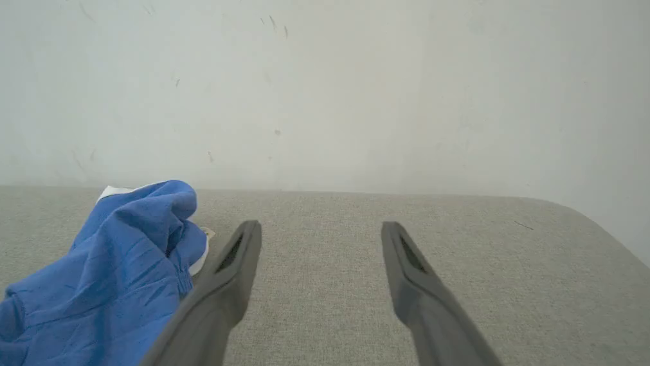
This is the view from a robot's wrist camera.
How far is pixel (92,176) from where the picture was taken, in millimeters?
591 mm
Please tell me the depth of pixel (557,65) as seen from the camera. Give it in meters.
0.445 m
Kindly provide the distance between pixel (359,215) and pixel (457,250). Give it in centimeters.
11.1 cm
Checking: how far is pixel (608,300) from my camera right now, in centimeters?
26.2 cm
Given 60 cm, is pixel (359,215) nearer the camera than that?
Yes
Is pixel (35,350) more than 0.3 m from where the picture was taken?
No
